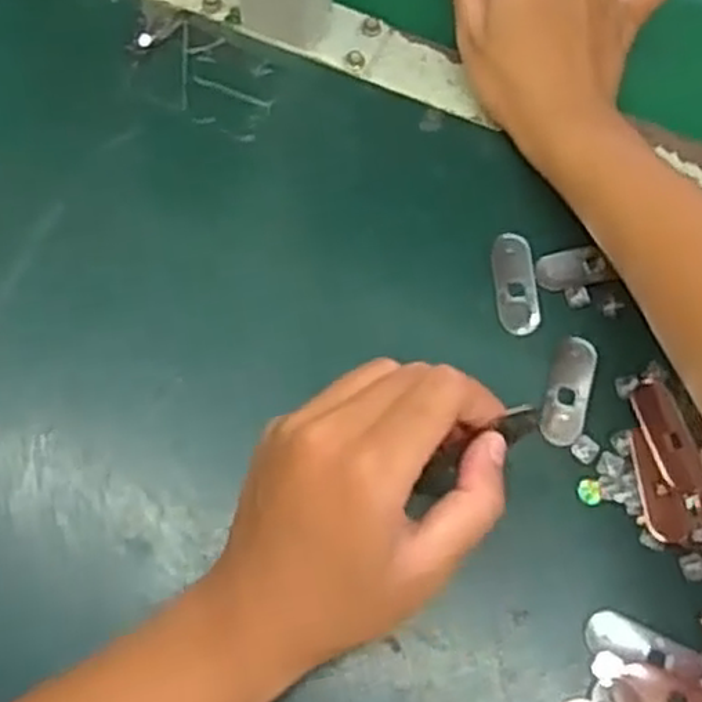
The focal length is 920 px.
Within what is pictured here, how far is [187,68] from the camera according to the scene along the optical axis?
1.524 feet

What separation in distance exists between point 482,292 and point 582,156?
0.251 feet

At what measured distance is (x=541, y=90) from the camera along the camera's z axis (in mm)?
425

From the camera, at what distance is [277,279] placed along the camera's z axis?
43.2cm

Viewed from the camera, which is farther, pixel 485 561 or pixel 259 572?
pixel 485 561

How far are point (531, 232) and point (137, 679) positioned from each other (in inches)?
10.04

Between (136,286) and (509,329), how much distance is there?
0.172 m

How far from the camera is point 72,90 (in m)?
0.457

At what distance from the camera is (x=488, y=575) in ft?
1.263

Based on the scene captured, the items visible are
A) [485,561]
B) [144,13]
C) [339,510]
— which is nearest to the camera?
[339,510]

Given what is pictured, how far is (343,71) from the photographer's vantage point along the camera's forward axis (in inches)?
18.54

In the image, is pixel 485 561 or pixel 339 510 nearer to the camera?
pixel 339 510

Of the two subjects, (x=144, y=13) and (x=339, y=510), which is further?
(x=144, y=13)

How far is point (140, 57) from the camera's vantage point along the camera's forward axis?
18.29 inches

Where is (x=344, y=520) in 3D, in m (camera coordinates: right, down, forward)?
(-0.002, 0.053, 0.310)

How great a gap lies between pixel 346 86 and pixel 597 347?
184 mm

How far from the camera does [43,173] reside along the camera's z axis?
0.442m

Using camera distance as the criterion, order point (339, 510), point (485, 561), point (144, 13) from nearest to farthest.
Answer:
point (339, 510)
point (485, 561)
point (144, 13)

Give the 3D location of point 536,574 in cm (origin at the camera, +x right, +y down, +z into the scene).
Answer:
(7.6, 8.8, 38.8)

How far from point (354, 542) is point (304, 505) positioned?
0.80 inches

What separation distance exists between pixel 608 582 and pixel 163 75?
1.042ft

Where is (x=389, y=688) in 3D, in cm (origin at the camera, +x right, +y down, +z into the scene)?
(1.5, 12.5, 36.8)

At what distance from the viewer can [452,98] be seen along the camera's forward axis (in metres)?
0.470
